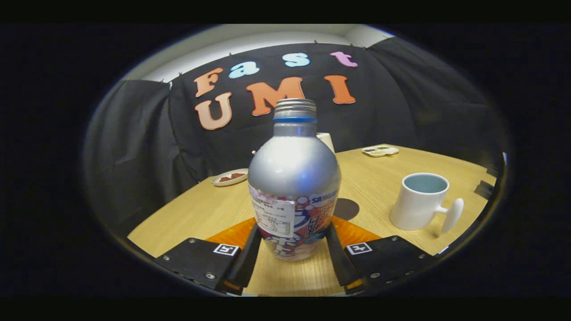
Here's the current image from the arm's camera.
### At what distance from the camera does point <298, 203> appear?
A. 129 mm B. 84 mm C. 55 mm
B

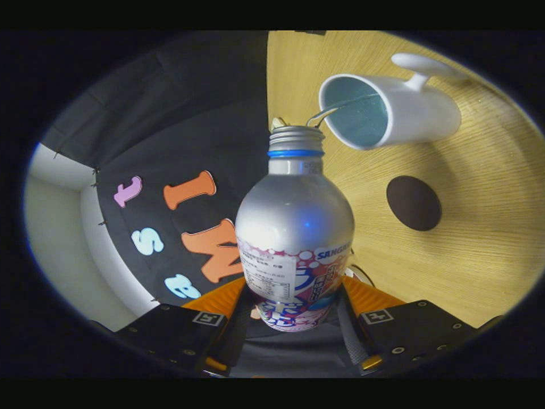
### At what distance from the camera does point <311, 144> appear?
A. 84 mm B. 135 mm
A

